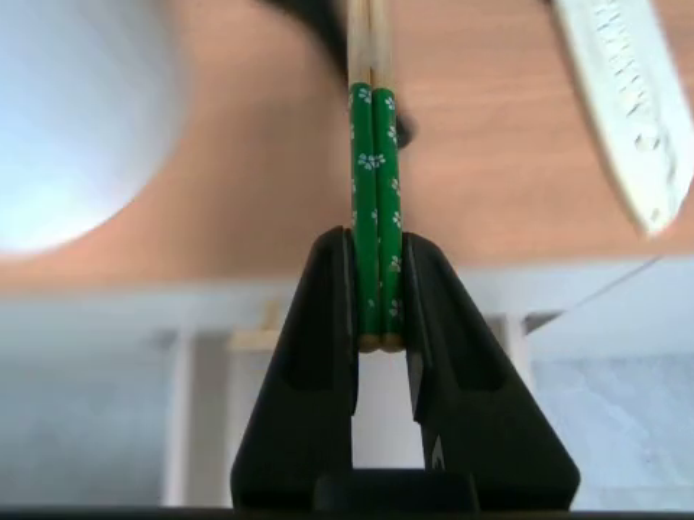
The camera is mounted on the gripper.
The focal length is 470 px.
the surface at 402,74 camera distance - 25.9 cm
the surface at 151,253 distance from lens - 22.9 cm
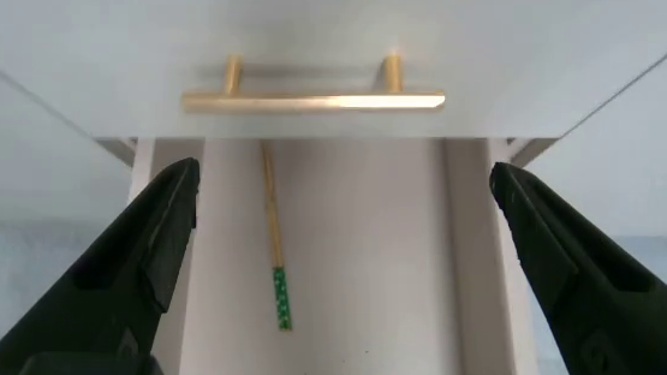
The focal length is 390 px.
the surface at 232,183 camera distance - 53.1 cm
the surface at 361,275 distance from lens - 50.3 cm
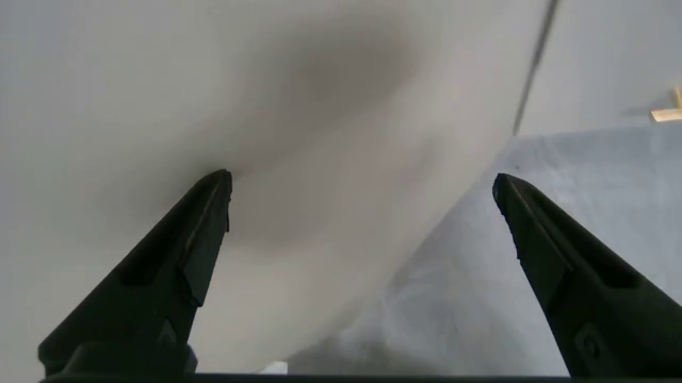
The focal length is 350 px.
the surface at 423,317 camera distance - 65.6 cm
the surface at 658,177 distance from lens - 55.3 cm
